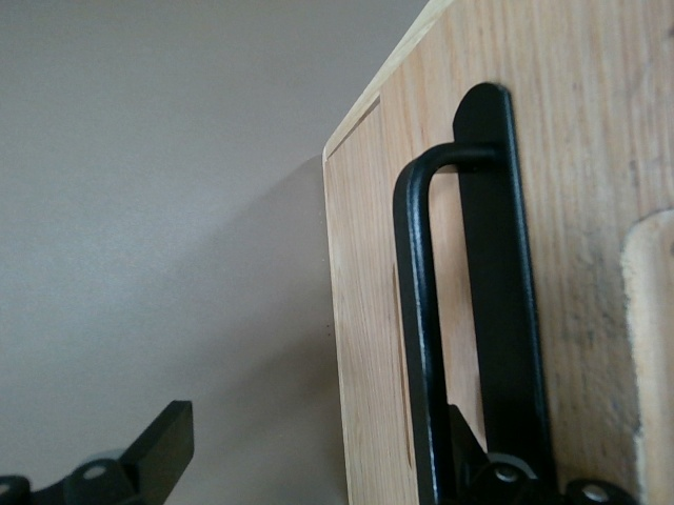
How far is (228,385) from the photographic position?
0.34m

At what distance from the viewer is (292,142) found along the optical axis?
0.36m

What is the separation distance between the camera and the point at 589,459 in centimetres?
10.5

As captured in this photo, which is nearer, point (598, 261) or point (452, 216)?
point (598, 261)

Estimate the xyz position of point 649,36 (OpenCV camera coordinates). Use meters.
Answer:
(0.066, -0.048, 0.087)

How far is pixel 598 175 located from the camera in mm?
99

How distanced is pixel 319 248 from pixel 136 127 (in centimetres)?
17.8

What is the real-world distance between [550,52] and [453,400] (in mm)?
123

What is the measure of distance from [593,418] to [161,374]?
0.30m

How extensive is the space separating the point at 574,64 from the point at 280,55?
1.013ft

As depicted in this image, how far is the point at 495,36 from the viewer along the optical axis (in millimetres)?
130

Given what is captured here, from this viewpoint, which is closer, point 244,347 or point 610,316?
point 610,316

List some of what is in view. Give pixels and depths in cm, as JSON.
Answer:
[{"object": "top drawer", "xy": [579, 158], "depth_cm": 10.3}]

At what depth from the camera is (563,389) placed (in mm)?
112

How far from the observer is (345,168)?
293 mm

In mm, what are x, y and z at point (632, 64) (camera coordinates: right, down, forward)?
(65, -43, 91)

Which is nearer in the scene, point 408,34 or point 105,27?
point 408,34

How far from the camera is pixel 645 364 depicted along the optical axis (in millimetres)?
91
